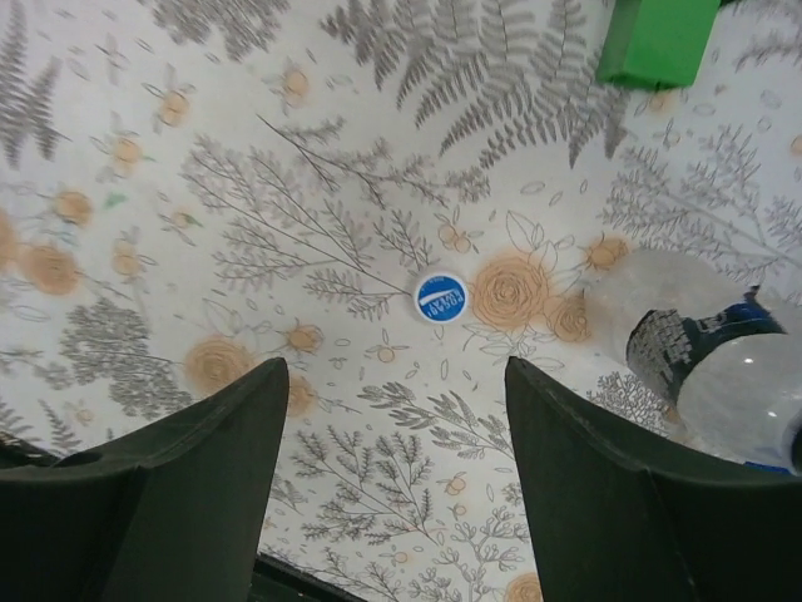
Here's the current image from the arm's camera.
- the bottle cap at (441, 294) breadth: 2.8 cm.
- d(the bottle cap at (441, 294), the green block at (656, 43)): 14.4 cm.
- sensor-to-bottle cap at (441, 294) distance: 25.6 cm.
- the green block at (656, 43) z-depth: 20.4 cm.
